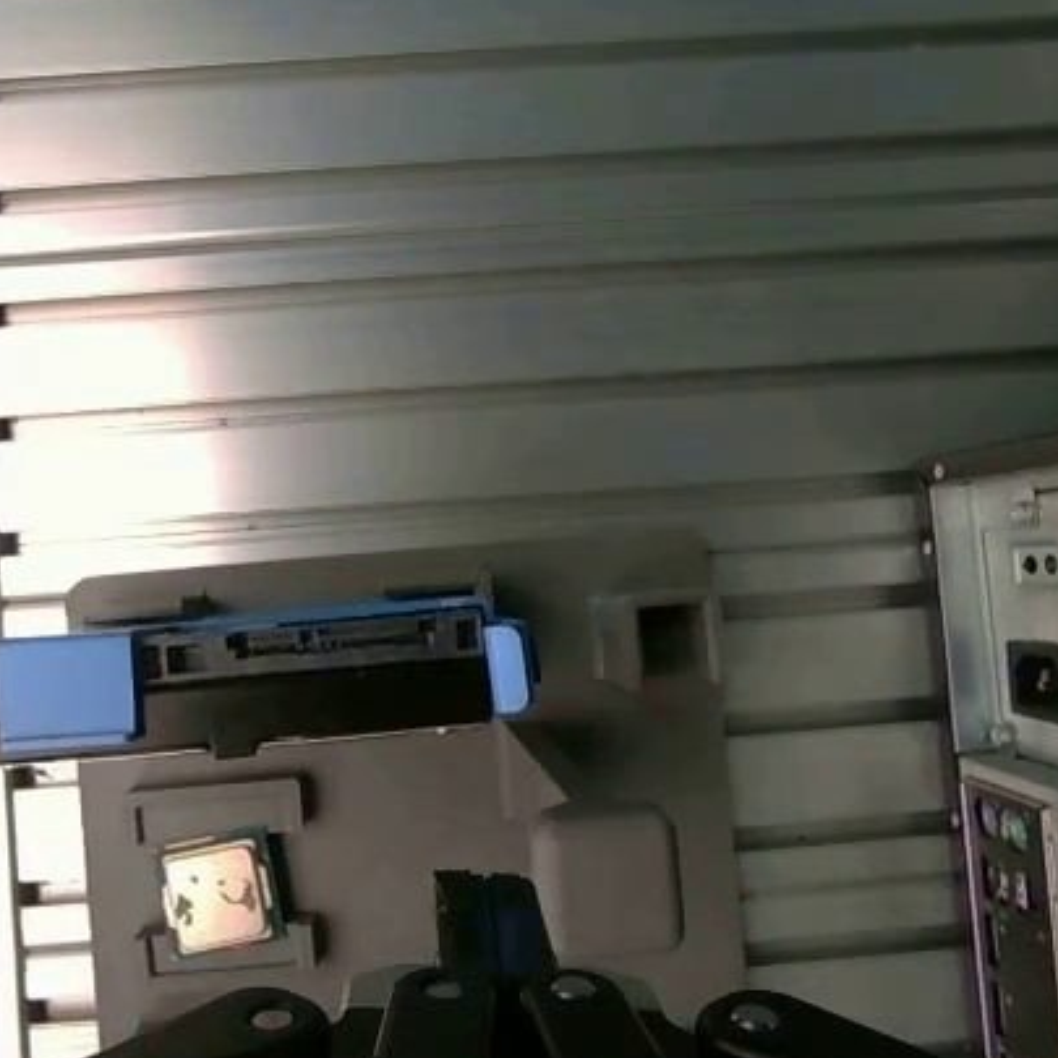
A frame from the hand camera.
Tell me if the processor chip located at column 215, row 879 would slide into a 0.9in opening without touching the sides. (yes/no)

No.

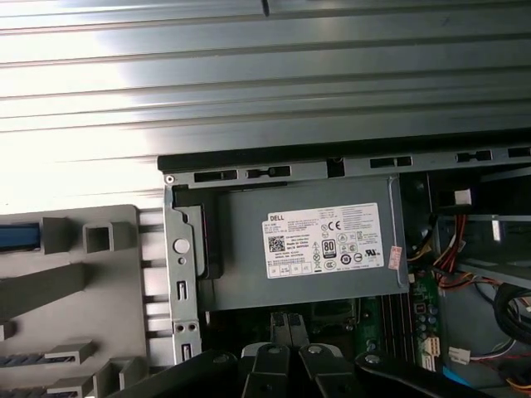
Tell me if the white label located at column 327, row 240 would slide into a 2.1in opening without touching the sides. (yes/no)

Yes.

